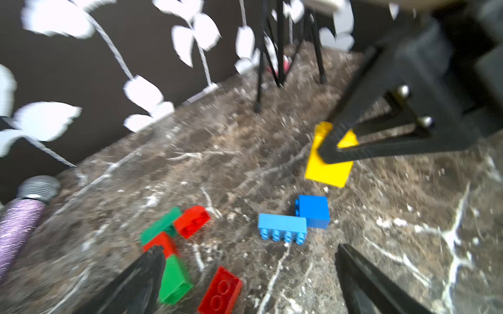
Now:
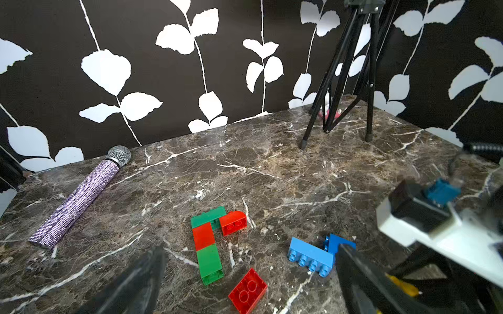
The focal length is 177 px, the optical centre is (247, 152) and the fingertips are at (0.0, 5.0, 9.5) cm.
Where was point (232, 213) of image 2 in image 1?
[189, 210]
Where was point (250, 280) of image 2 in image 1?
[221, 280]
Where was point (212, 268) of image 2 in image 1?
[173, 284]
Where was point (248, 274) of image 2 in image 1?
[217, 274]
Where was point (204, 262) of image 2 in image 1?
[165, 279]
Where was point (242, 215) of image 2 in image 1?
[201, 208]
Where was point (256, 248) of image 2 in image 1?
[225, 240]
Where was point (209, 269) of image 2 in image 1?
[171, 286]
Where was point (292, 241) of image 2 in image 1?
[259, 219]
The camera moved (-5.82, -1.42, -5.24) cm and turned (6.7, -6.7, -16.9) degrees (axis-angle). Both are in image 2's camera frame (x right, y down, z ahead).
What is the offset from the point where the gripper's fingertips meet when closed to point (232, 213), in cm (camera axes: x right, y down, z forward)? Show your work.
Match in image 1: (189, 210)
Lens distortion: small
Without the rotation = (189, 210) rotated by (-6.7, 6.7, 16.9) degrees = (192, 214)
Shift in x = 192 - 232 = -40 px
Pixels from centre = 192 - 247 = -55 px
Depth = (focal length × move right - pixels from centre × move ahead) / shift = (177 × (-5.82) - (-55) × (-5.24)) / (-40) = (-1030.14 - 288.2) / (-40) = -1318.34 / (-40) = 33.0 cm
Right of the camera ≈ -2.8 cm
Down from the camera ≈ 10.7 cm
Offset = (right, down, depth) - fingertips = (-2.8, 10.7, 33.0) - (0.0, 5.0, 9.5) = (-2.8, 5.7, 23.5) cm
Between the fingers? no
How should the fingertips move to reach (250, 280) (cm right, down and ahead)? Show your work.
Match in image 1: (221, 280)
Lens distortion: small
Without the rotation = (221, 280) rotated by (-6.7, 6.7, 16.9) degrees = (199, 299)
Shift in x = 199 - 250 = -51 px
Pixels from centre = 199 - 247 = -48 px
Depth = (focal length × move right - pixels from centre × move ahead) / shift = (177 × (-5.82) - (-48) × (-5.24)) / (-51) = (-1030.14 - 251.52) / (-51) = -1281.66 / (-51) = 25.1 cm
Right of the camera ≈ 0.5 cm
Down from the camera ≈ 17.1 cm
Offset = (right, down, depth) - fingertips = (0.5, 17.1, 25.1) - (0.0, 5.0, 9.5) = (0.5, 12.1, 15.6) cm
Between the fingers? no
